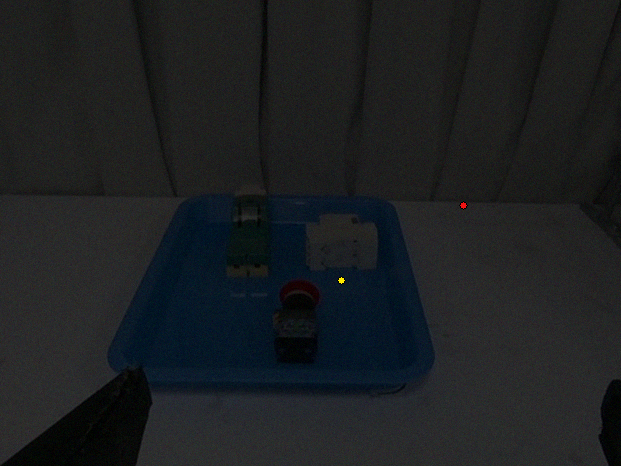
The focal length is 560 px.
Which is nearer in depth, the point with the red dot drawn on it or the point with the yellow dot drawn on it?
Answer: The point with the yellow dot drawn on it
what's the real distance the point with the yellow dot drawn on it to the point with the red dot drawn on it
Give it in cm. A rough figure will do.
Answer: 26 cm
